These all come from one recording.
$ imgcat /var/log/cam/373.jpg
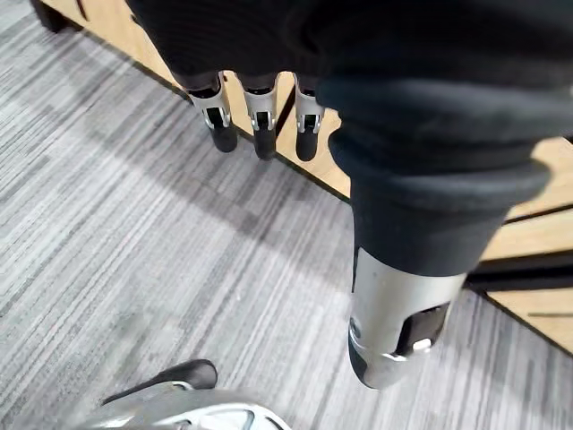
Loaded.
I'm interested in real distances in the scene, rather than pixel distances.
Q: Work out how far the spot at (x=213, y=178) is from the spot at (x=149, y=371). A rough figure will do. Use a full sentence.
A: Measured point to point, the spot at (x=213, y=178) and the spot at (x=149, y=371) are 404 millimeters apart.
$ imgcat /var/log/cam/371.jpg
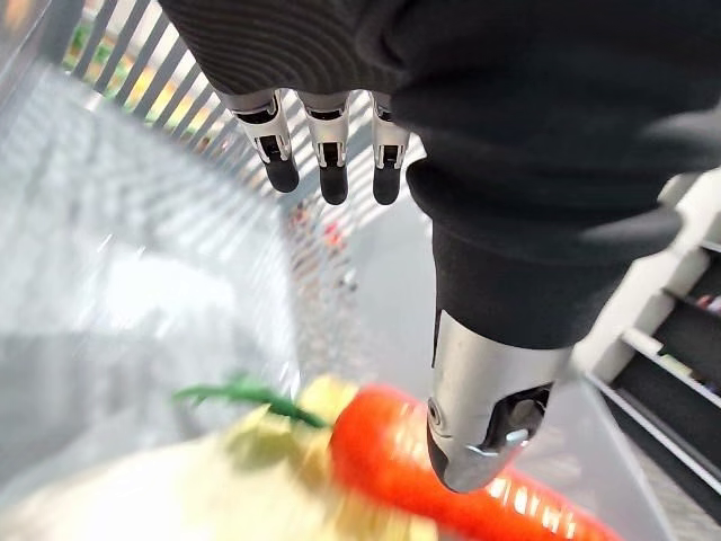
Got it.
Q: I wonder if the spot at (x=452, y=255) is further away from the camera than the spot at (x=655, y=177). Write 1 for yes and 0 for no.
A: 1
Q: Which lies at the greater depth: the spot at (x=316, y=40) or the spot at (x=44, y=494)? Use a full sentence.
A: Of the two, the spot at (x=316, y=40) and the spot at (x=44, y=494), the farther is the spot at (x=44, y=494).
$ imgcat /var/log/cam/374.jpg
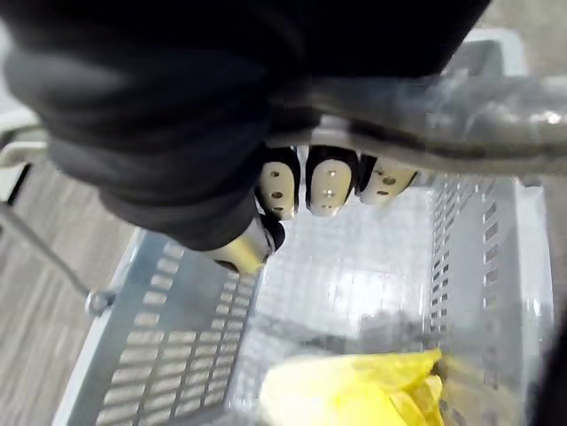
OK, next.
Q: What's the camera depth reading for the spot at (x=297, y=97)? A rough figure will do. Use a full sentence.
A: Looking through the camera, the spot at (x=297, y=97) is about 60 millimeters away.
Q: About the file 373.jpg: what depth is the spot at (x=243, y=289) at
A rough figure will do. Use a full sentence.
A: The spot at (x=243, y=289) lies at roughly 580 millimeters from the camera.
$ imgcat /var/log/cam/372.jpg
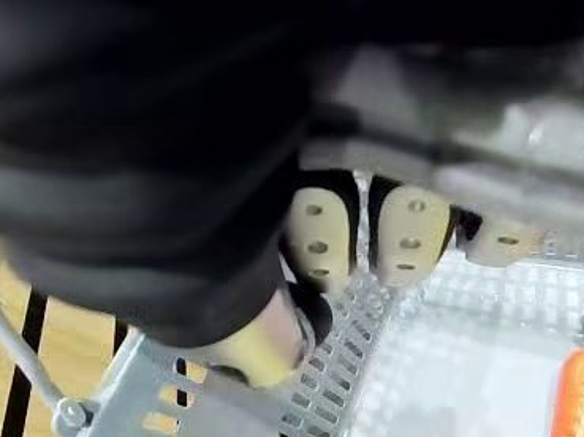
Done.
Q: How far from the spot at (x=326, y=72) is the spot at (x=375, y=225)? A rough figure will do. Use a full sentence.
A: The vector from the spot at (x=375, y=225) to the spot at (x=326, y=72) has a length of 43 millimeters.
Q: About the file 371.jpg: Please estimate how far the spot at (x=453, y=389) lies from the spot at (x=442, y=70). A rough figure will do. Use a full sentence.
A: In the real scene, the spot at (x=453, y=389) and the spot at (x=442, y=70) are separated by 78 millimeters, point to point.
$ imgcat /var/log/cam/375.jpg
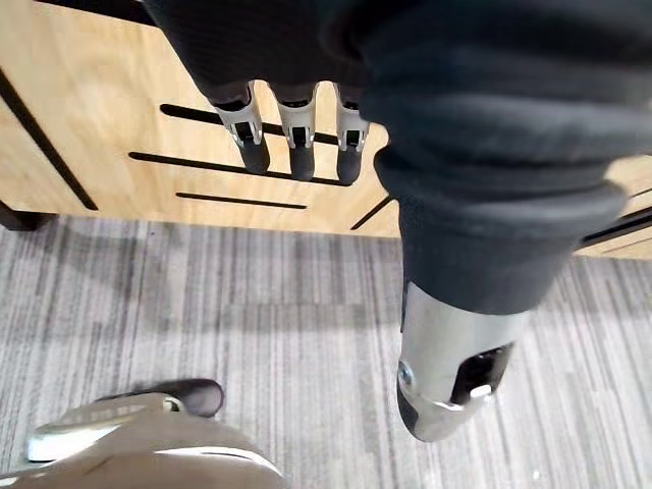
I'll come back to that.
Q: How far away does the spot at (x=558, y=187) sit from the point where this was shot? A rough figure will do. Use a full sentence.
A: Relative to the camera, the spot at (x=558, y=187) sits at a depth of 55 millimeters.
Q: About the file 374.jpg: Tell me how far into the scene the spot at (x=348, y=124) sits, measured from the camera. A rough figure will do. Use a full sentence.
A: The distance from the camera to the spot at (x=348, y=124) is 63 millimeters.
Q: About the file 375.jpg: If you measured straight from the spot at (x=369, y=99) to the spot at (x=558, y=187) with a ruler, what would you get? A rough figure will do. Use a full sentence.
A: The Euclidean distance from the spot at (x=369, y=99) to the spot at (x=558, y=187) measures 40 millimeters.
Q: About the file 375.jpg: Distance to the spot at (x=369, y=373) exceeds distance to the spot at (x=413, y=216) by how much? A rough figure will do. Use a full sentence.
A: The distance from the camera to the spot at (x=369, y=373) exceeds that to the spot at (x=413, y=216) by 592 millimeters.
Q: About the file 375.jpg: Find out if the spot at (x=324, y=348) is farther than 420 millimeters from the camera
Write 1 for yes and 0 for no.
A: 1
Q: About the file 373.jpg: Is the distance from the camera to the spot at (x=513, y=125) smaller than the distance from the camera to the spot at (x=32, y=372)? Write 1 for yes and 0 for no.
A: 1
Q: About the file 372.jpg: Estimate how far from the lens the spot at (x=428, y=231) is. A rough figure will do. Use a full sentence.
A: Measured from the camera, the spot at (x=428, y=231) is 96 millimeters away.
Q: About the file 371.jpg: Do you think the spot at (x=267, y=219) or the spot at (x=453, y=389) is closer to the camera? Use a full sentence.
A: For the spot at (x=267, y=219) versus the spot at (x=453, y=389), closer to the camera is the spot at (x=453, y=389).
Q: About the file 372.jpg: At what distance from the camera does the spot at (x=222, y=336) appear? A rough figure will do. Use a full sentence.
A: The spot at (x=222, y=336) has a depth from the camera of 86 millimeters.
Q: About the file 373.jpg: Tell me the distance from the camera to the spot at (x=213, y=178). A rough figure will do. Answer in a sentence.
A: The distance from the camera to the spot at (x=213, y=178) comes out to 633 millimeters.
